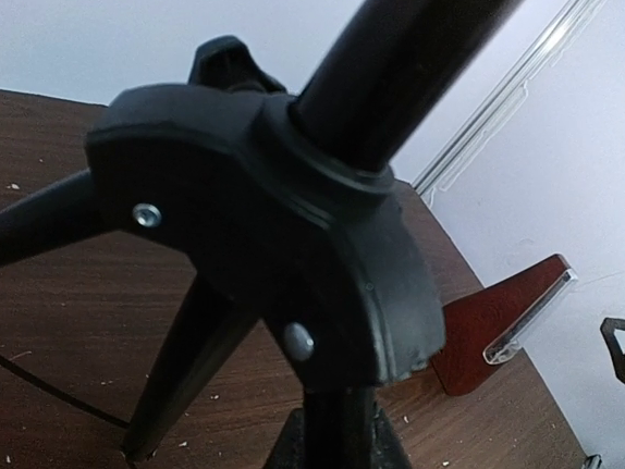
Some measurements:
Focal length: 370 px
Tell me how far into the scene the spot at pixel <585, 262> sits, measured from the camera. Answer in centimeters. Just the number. 55.5
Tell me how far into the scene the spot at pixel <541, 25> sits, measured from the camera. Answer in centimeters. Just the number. 58.8
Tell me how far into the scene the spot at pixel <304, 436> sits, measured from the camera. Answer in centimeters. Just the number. 7.0
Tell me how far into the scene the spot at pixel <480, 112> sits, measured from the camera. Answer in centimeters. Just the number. 72.5
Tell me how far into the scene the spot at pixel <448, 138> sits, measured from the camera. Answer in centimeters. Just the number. 76.9
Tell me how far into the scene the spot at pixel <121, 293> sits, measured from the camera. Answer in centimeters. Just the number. 27.1
